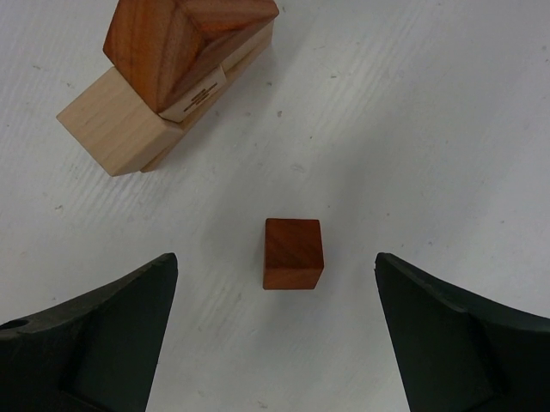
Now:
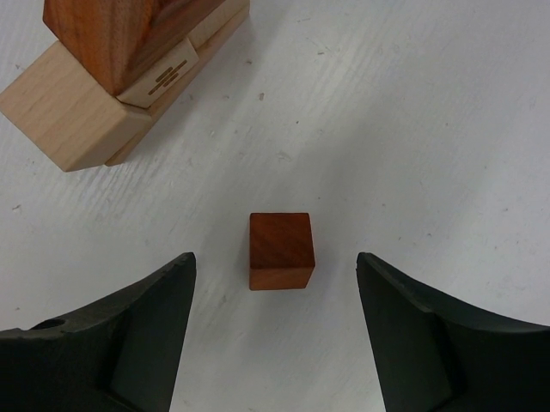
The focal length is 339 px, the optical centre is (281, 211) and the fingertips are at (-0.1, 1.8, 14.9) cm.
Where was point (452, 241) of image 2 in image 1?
[451, 250]
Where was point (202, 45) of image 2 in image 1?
[230, 69]
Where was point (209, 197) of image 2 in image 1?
[229, 203]
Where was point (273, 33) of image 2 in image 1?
[292, 58]
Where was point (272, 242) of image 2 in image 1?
[285, 245]
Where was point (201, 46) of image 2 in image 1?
[229, 70]
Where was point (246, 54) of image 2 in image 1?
[267, 77]
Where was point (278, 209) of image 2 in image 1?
[292, 216]
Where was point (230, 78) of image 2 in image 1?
[252, 97]
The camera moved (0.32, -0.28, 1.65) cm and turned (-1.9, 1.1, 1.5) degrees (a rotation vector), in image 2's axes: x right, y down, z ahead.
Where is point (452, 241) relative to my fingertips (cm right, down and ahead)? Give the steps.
Match in image 1: (451, 250)
Lens distortion: small
With the camera's turn undone = (451, 250) rotated by (1.9, -1.1, -1.5) degrees = (443, 234)
Disparity in x = 443 - 452 = -9 px, too small to triangulate
Estimated depth ≈ 17.9 cm
Right of the camera = (x - centre x) * depth / focal length = (452 - 281) * 17.9 / 339 = 9.0 cm
Down from the camera = (y - centre y) * depth / focal length = (241 - 211) * 17.9 / 339 = 1.6 cm
From the fingertips = (right, down, depth) - fingertips = (9.0, 1.6, 17.9) - (-0.1, 1.8, 14.9) = (9.1, -0.2, 3.0) cm
Would the fingertips close on that exact spot? no
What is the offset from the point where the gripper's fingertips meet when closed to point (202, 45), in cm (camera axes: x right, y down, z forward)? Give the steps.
Match in image 1: (230, 69)
Lens distortion: small
With the camera's turn undone = (230, 69) rotated by (1.9, -1.1, -1.5) degrees = (219, 57)
Disparity in x = 219 - 202 = 17 px
Pixels from centre = 219 - 281 = -62 px
Depth = (focal length * move right - pixels from centre * move ahead) / disparity = (339 * 0.32 - (-62) * 1.65) / 17 = (108.48 - (-102.3)) / 17 = 210.78 / 17 = 12.4 cm
Right of the camera = (x - centre x) * depth / focal length = (202 - 281) * 12.4 / 339 = -2.9 cm
Down from the camera = (y - centre y) * depth / focal length = (45 - 211) * 12.4 / 339 = -6.1 cm
From the fingertips = (right, down, depth) - fingertips = (-2.9, -6.1, 12.4) - (-0.1, 1.8, 14.9) = (-2.8, -7.9, -2.5) cm
Would the fingertips close on that exact spot? no
